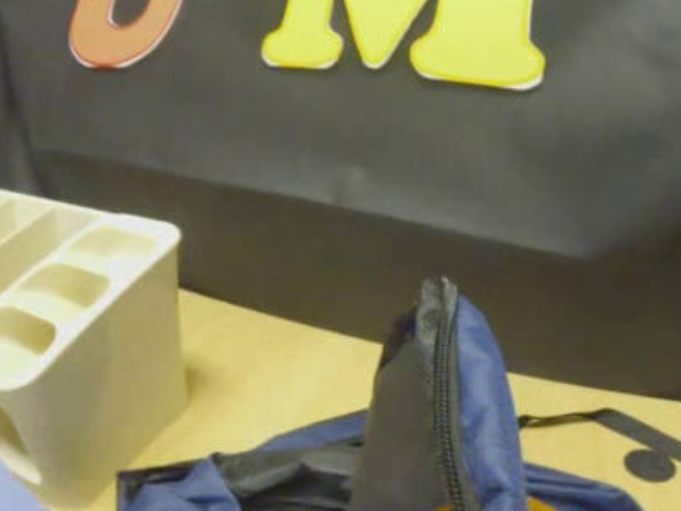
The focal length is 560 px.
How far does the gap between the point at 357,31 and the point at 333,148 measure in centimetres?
15.6

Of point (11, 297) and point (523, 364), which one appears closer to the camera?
point (11, 297)

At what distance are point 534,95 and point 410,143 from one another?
142mm

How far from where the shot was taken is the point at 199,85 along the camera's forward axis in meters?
0.72

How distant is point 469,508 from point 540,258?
1.487 feet

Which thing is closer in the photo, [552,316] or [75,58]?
[552,316]

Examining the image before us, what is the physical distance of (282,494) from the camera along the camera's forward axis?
0.43 m

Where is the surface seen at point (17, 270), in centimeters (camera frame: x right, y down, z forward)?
(-35.9, 0.8, 53.4)

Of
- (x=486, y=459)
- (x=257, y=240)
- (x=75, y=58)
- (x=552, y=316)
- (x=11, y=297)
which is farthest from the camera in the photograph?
(x=75, y=58)

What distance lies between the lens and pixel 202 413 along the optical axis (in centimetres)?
55.8

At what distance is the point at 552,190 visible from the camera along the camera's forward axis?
1.675 ft

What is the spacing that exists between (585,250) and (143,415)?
1.512 ft

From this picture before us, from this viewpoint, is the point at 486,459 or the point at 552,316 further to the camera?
the point at 552,316

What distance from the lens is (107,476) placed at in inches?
17.47

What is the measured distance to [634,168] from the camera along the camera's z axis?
1.518 ft

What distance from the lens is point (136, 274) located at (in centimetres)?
43.3

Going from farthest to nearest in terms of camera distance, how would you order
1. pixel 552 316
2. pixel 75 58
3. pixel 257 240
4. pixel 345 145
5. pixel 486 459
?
pixel 75 58 > pixel 257 240 > pixel 345 145 > pixel 552 316 > pixel 486 459

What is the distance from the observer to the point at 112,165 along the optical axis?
32.62 inches

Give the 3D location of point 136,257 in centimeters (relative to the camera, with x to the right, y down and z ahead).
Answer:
(-19.1, -0.2, 49.5)

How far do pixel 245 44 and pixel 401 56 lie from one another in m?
0.23

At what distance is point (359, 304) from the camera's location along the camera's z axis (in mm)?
675

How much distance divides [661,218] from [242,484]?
1.523ft

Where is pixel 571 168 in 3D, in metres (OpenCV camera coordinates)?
(0.216, -0.099, 0.496)
